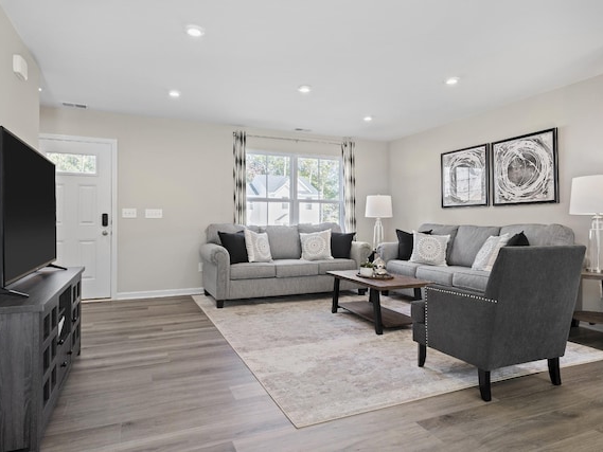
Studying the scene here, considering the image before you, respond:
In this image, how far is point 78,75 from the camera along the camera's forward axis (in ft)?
12.1

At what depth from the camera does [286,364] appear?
107 inches

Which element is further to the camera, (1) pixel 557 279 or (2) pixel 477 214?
(2) pixel 477 214

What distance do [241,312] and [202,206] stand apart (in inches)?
72.2

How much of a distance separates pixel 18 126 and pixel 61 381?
198 centimetres

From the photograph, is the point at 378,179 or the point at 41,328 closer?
the point at 41,328

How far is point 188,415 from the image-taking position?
1993 mm

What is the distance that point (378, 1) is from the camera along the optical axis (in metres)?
2.45

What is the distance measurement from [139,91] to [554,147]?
14.6 feet

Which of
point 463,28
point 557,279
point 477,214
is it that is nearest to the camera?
point 557,279

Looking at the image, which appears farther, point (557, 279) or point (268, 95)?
point (268, 95)

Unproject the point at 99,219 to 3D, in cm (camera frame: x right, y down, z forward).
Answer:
(-259, -8, 490)

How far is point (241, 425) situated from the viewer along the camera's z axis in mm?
1899

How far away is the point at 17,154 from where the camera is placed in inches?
78.7

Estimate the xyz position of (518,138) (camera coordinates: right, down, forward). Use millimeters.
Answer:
(2506, -1014, 4436)

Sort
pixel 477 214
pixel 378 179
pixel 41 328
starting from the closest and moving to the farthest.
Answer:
pixel 41 328, pixel 477 214, pixel 378 179

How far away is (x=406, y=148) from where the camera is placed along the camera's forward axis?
249 inches

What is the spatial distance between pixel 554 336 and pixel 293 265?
9.96 feet

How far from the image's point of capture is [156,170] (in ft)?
17.0

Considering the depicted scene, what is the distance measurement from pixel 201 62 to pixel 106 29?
797 millimetres

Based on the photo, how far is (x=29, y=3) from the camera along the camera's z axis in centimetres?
247

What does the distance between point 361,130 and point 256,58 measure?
2.92 metres

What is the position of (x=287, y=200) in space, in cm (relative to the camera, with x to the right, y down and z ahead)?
(-22, -40, 605)
